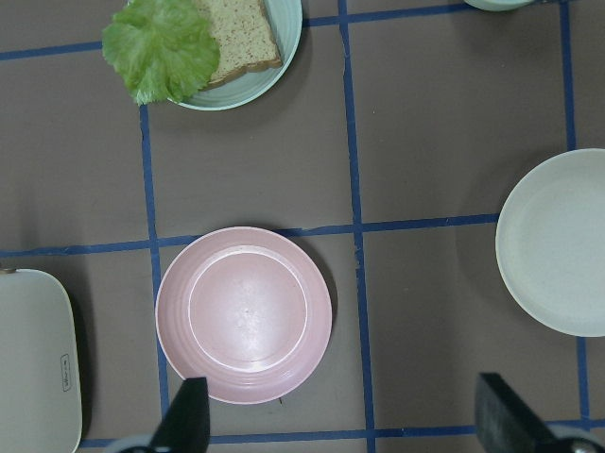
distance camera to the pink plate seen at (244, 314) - 20.4 inches
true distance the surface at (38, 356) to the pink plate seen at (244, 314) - 8.6 inches
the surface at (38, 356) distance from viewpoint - 18.0 inches
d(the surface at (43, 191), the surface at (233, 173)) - 9.3 inches
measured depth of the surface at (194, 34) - 19.0 inches
